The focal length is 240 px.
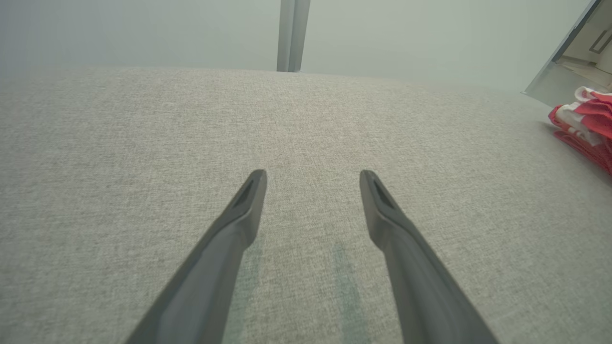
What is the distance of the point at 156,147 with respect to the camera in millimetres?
163

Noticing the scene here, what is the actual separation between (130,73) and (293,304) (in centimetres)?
27.2

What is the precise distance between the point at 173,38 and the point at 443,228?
61.0cm

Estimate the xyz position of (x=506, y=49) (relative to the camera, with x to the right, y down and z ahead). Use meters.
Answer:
(0.626, -0.368, 0.716)

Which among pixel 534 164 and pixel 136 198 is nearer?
pixel 136 198

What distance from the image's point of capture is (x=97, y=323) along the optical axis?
90 millimetres

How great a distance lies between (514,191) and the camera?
0.194 m

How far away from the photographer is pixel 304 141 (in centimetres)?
19.2

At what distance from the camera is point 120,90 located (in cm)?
21.2

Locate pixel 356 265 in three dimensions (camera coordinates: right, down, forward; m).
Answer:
(0.026, 0.052, 0.124)

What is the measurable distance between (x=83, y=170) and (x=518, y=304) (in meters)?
0.263

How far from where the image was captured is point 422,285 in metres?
0.063

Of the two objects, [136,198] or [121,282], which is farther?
[136,198]

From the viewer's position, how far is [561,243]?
0.162 m

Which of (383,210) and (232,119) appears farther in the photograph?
(232,119)

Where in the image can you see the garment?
[585, 129]

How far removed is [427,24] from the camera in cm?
62.3

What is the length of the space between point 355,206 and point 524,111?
36.5cm
